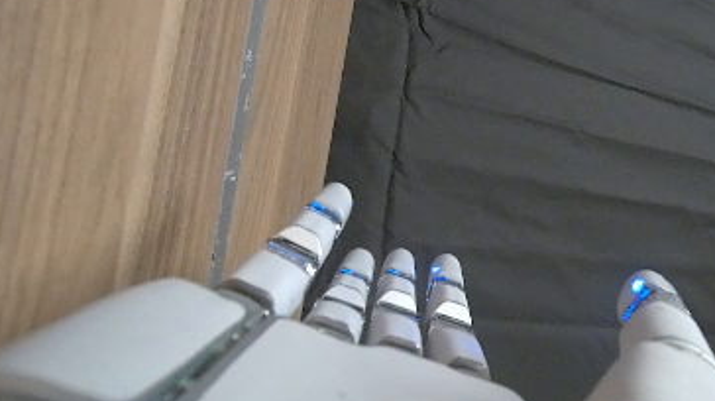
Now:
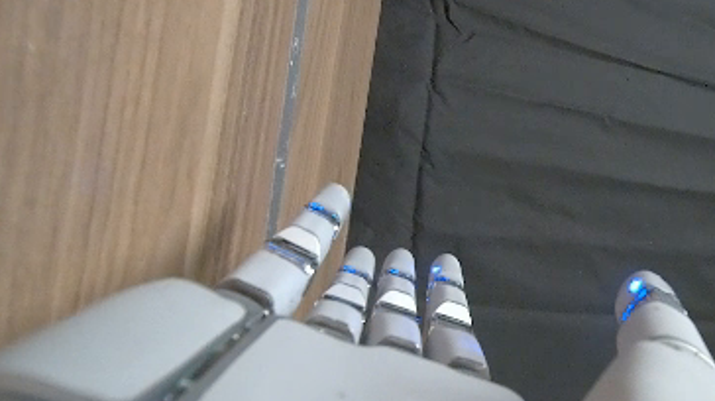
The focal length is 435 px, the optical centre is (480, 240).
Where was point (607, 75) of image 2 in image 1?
[580, 89]
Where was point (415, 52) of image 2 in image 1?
[388, 61]
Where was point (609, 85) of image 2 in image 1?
[581, 99]
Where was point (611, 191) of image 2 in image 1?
[582, 203]
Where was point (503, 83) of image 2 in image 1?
[476, 94]
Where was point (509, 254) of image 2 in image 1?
[480, 264]
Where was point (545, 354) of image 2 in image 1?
[514, 364]
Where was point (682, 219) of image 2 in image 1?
[651, 231]
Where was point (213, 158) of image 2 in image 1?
[148, 175]
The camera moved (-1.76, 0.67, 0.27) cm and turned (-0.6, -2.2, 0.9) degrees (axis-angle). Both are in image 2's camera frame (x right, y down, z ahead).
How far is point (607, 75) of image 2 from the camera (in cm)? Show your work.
Same point in image 1: (580, 89)
Lens distortion: small, but non-square pixels can throw off triangulation
Estimated depth ~ 68.2 cm
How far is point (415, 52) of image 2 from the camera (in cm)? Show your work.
Same point in image 1: (388, 61)
Lens distortion: small, but non-square pixels can throw off triangulation
Estimated depth ~ 59.5 cm
